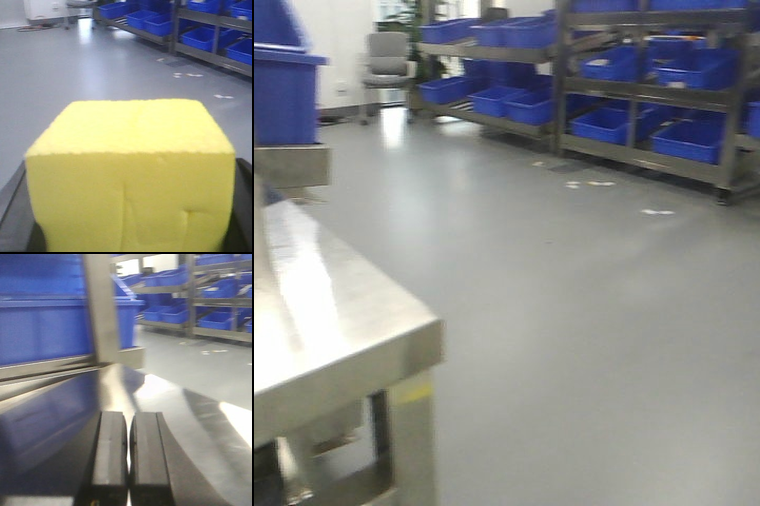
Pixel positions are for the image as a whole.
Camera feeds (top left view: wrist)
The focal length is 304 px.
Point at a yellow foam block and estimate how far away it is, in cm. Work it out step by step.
Position in the image: (131, 164)
Opposite edges: (27, 177), (234, 177)
Size in the image = 234 - 27 = 207 px
Real size ~ 5.3 cm
Depth = focal length * real size / size in the image = 304 * 5.3 / 207 = 7.8 cm
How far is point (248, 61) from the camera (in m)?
2.828
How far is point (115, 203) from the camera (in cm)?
7.9
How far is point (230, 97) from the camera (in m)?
2.493
